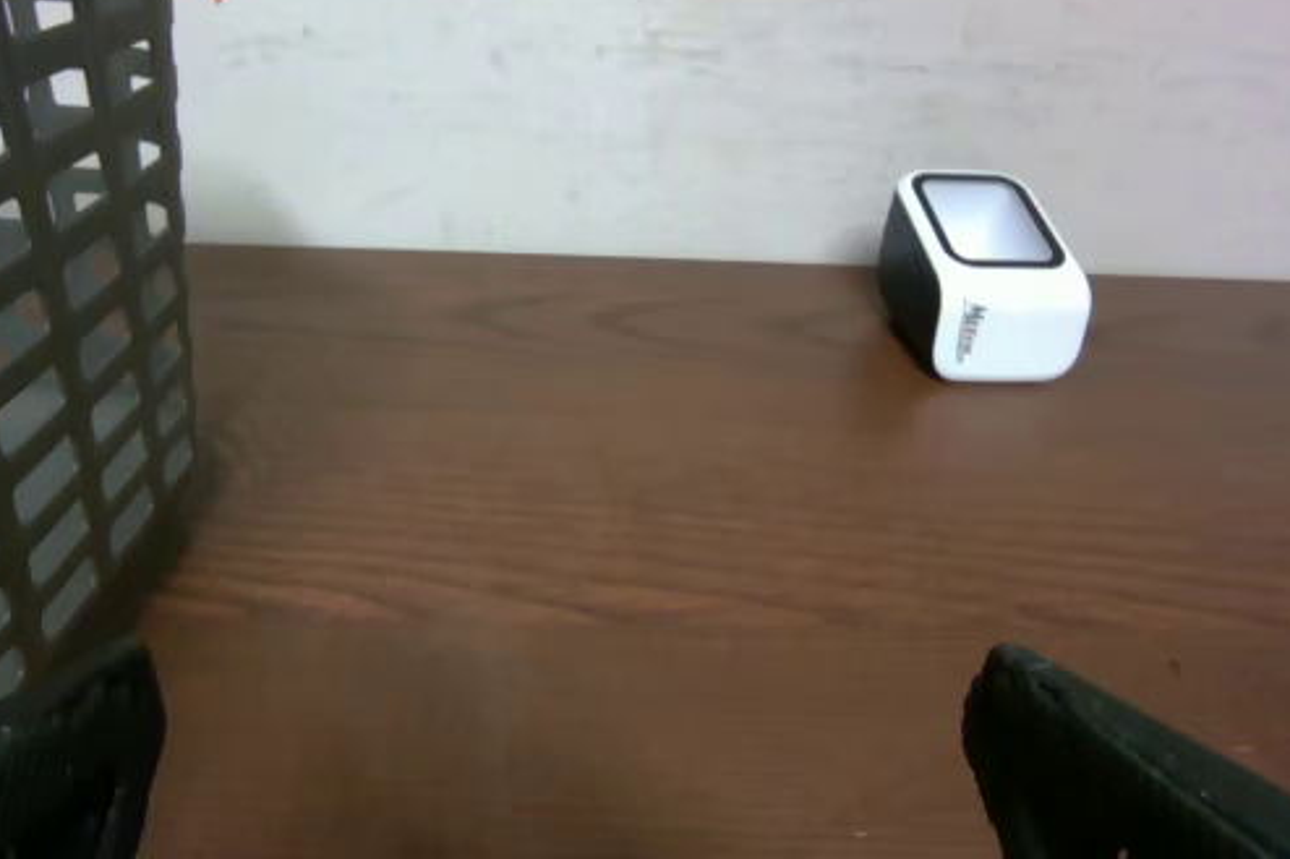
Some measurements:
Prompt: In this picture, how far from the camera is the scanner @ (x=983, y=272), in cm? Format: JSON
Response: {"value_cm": 44.4}

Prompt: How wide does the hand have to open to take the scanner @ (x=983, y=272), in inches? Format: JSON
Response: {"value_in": 4.5}

